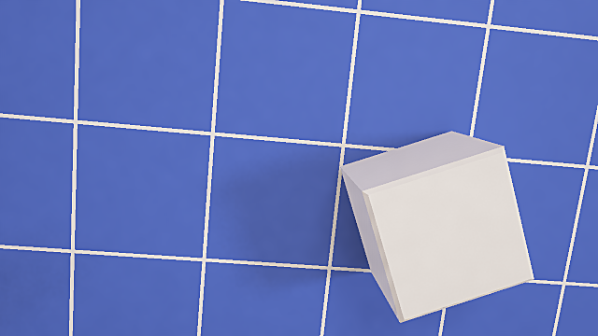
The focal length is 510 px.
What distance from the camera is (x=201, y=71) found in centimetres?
19.9

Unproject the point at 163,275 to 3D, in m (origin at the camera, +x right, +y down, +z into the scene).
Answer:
(-0.057, 0.045, 0.213)

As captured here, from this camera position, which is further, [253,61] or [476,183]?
[253,61]

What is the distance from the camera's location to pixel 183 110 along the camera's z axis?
0.201 m

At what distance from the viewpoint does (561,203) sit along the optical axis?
0.221 meters

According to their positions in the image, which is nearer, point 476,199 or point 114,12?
point 476,199

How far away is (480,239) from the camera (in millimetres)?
169

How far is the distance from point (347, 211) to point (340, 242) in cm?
1.4

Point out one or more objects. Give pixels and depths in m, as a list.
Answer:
- block (438, 222): 0.166 m

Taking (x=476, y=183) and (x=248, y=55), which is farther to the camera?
(x=248, y=55)

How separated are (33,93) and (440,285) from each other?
16.7cm

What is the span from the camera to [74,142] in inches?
7.88

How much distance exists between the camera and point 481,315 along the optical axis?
227 mm

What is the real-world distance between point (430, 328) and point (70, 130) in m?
0.174

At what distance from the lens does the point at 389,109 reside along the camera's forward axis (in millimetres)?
208

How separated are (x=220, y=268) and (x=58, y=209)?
0.227ft

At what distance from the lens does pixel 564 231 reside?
0.223 metres

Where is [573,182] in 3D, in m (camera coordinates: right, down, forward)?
(0.118, 0.006, 0.219)
